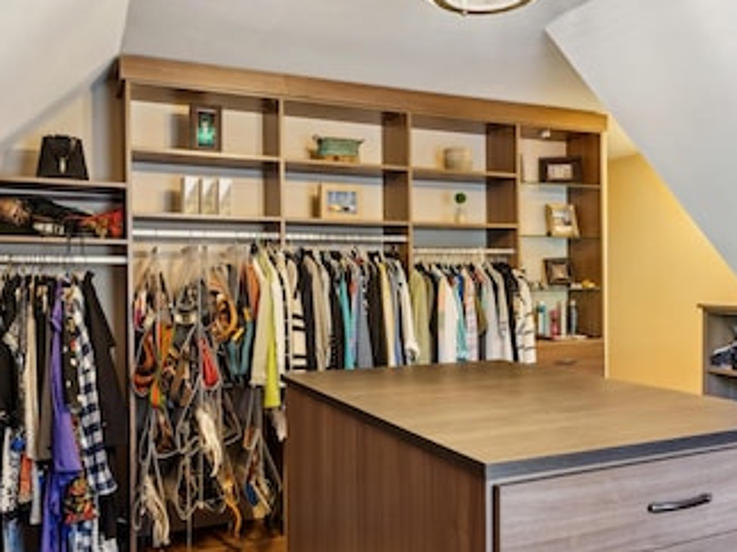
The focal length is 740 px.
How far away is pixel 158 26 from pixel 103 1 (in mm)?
514

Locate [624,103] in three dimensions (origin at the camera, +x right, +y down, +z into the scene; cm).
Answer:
(106, -71, 300)

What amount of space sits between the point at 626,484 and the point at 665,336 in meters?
4.27

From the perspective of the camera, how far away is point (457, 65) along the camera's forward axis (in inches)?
140

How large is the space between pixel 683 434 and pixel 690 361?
403cm

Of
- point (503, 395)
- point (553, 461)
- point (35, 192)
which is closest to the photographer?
point (553, 461)

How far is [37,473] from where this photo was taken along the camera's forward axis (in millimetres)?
3011

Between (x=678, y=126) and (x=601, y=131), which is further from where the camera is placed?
(x=601, y=131)

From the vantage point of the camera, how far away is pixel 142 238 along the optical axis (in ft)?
12.2

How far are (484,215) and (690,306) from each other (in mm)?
1745

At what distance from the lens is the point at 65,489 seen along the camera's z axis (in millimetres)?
3046

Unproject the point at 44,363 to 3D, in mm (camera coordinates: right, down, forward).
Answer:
(-1266, 353, 3035)

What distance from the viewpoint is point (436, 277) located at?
3847 millimetres

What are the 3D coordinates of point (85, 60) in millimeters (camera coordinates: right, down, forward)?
(-1119, -857, 3130)

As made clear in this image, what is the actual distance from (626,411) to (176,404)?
239cm

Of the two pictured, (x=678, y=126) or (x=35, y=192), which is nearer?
(x=678, y=126)

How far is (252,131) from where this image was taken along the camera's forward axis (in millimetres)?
3946

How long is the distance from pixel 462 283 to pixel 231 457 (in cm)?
145

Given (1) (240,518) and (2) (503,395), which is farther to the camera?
(1) (240,518)

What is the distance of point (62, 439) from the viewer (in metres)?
2.97

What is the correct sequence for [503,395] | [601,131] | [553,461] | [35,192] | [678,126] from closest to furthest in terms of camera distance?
[553,461]
[503,395]
[678,126]
[35,192]
[601,131]

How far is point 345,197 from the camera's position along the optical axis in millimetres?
3946

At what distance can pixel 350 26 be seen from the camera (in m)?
3.13
